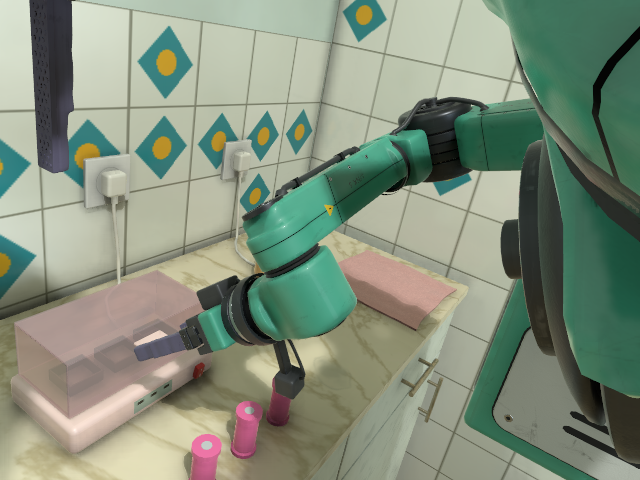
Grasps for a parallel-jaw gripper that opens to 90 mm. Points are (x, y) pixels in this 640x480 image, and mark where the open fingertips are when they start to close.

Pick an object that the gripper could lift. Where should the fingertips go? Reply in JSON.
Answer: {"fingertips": [[223, 426], [267, 432]]}

